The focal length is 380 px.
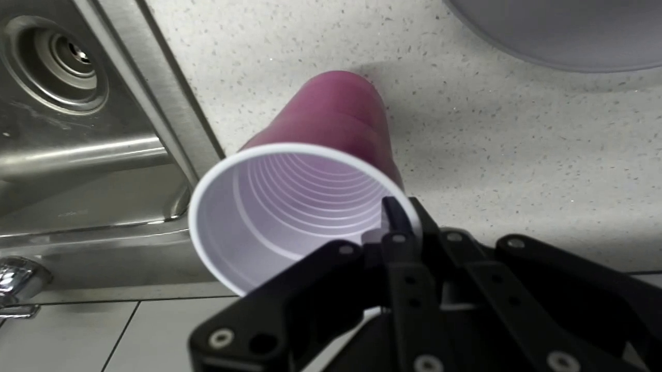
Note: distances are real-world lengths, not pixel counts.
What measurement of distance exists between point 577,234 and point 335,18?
28.5 centimetres

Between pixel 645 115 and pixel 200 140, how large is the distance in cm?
32.5

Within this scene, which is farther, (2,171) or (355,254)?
(2,171)

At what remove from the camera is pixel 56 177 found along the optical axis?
483mm

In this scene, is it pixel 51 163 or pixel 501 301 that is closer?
pixel 501 301

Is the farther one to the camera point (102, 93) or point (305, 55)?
point (102, 93)

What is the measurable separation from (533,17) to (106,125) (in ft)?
1.51

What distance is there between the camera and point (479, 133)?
0.28 m

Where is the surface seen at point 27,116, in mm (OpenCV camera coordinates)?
(-380, -81, 467)

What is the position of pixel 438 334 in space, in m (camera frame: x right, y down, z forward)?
(0.021, 0.031, 0.077)

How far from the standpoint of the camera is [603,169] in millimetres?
292

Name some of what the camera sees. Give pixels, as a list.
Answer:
- cup (331, 114)

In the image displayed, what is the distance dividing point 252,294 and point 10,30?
1.583 ft

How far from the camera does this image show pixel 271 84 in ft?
0.88

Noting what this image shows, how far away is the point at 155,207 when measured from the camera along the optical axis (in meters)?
0.40

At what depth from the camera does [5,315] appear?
410 mm

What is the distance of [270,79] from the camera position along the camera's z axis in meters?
0.27

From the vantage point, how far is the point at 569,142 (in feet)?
0.92
